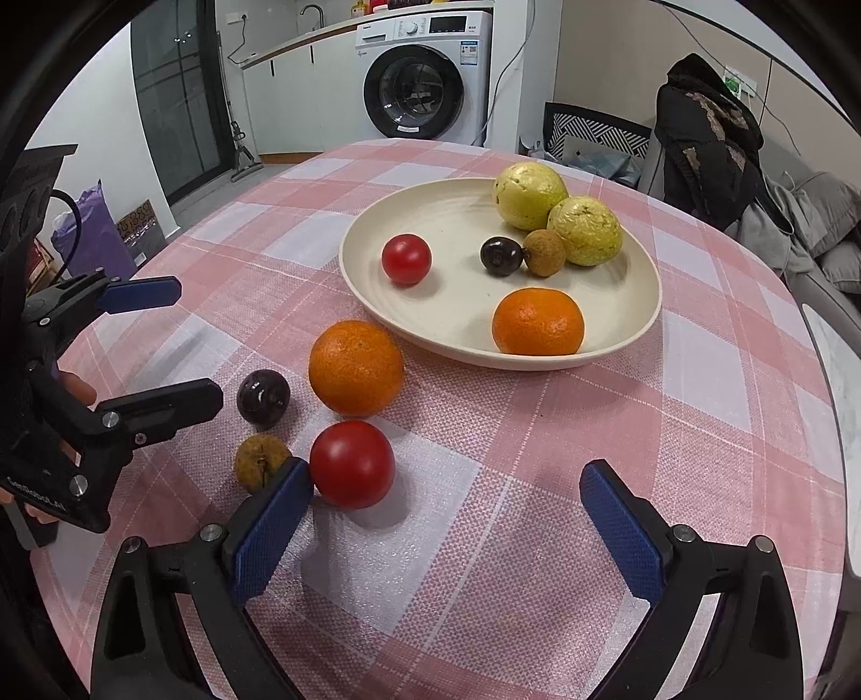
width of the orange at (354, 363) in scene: 4 cm
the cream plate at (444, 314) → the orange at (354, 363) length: 7 cm
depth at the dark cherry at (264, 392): 13 cm
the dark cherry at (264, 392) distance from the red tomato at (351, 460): 6 cm
